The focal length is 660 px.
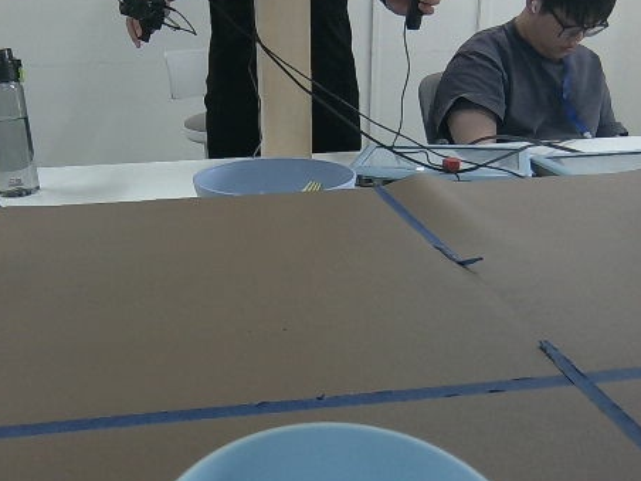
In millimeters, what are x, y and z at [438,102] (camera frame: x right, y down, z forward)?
(295, -343, 1697)

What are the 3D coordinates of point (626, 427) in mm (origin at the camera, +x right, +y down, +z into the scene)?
(140, 86, 307)

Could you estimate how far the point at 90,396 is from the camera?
0.328 meters

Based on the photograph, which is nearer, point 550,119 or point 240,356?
point 240,356

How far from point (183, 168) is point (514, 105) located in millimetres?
849

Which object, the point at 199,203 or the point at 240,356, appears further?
the point at 199,203

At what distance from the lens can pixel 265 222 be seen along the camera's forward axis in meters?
0.606

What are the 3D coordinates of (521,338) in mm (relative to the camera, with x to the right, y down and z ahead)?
(117, 57, 390)

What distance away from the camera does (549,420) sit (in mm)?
312

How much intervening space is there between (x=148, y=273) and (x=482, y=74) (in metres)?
1.338

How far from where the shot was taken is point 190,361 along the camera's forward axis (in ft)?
1.190

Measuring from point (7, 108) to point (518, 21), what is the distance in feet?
3.984

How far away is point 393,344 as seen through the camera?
1.258 ft

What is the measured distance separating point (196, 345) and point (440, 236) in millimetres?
259

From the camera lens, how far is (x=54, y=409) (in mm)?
318

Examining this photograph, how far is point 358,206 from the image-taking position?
0.647 m

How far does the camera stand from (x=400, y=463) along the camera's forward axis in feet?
0.539

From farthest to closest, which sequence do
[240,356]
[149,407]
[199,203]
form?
1. [199,203]
2. [240,356]
3. [149,407]

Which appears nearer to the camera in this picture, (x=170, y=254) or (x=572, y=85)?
(x=170, y=254)

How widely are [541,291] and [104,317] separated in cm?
29.1

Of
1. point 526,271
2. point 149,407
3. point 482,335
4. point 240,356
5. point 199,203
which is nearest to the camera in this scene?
point 149,407

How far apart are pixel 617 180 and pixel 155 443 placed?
1.987 feet

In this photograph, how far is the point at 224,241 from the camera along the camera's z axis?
555mm
